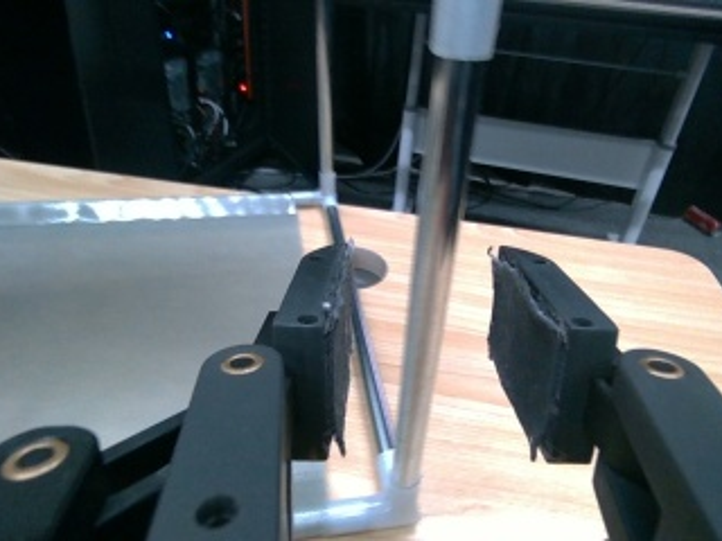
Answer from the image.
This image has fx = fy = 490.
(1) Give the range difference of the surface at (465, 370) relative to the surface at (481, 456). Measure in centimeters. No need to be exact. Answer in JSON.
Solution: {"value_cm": 4}
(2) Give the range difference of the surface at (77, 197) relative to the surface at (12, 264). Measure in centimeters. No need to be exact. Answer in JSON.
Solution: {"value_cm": 8}
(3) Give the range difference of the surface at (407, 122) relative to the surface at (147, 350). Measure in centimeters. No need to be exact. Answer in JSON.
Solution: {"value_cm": 123}
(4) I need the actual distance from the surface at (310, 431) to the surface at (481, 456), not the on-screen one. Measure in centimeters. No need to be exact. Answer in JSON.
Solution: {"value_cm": 16}
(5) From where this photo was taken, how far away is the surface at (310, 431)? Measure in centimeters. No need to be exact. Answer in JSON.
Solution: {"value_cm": 8}
